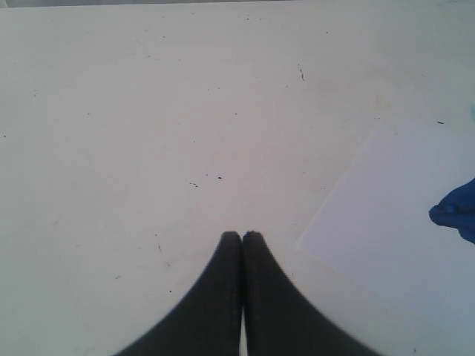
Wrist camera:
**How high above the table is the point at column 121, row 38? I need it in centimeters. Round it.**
0

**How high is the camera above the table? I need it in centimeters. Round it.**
23

